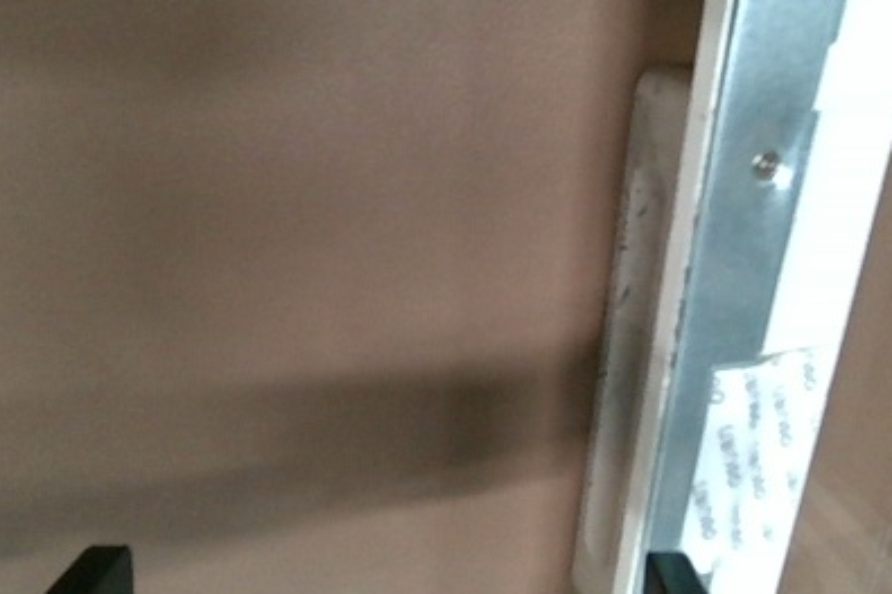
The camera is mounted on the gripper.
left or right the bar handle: right
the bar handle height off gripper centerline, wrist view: up: 28 mm
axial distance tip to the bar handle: 43 mm
